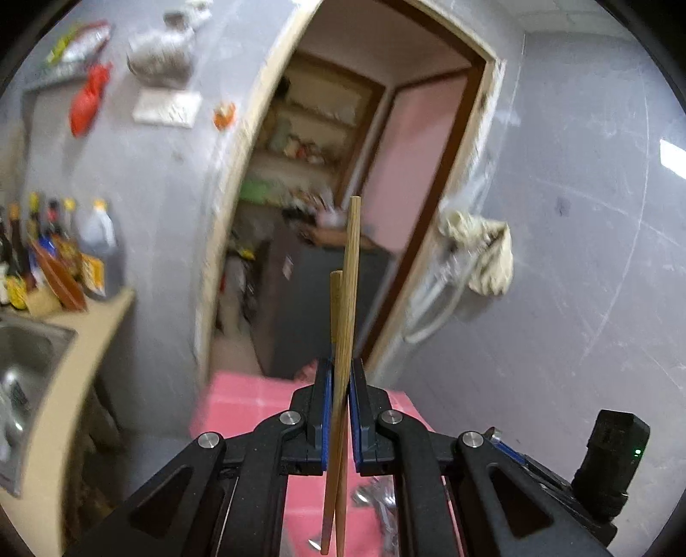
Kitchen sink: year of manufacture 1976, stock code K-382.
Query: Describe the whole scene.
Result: A black gripper holds a pair of wooden chopsticks upright in front of a pink surface. Behind it, a doorway in a grey wall opens onto another room with cluttered shelves and a large dark cabinet-like object. On the left, bottles stand on a counter beside a metal sink, with bags hanging on the wall above.
Query: Please give distance of the point at pixel column 240, row 403 from the point at column 527, row 211. Round it. Write numbers in words.
Result: ninety-seven centimetres
Query: delta depth the point at column 433, row 142 vs the point at column 374, row 414? Round it. Write numbers in words.
Result: one hundred seven centimetres
Query: camera to the doorway at pixel column 343, row 172 distance pls
Round it. Write numbers in words.
Result: one hundred eighty-five centimetres
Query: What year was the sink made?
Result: 1976
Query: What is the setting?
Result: It looks like a home kitchen with grey walls.
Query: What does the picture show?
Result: A gripper holding wooden chopsticks in a kitchen, facing an open doorway.
